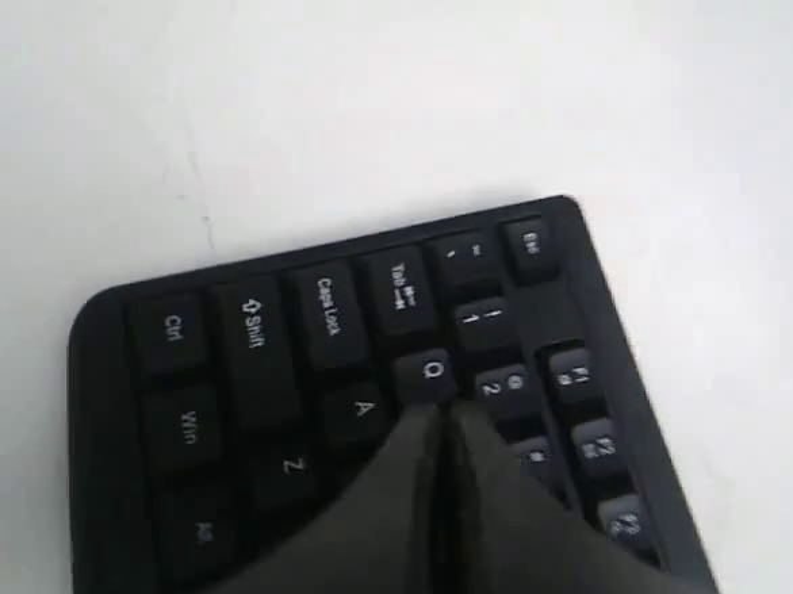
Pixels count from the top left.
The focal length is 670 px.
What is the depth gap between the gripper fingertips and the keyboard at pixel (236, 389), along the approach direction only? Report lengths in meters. 0.04 meters.
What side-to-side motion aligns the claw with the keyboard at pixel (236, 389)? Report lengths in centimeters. Left: 5 centimeters.
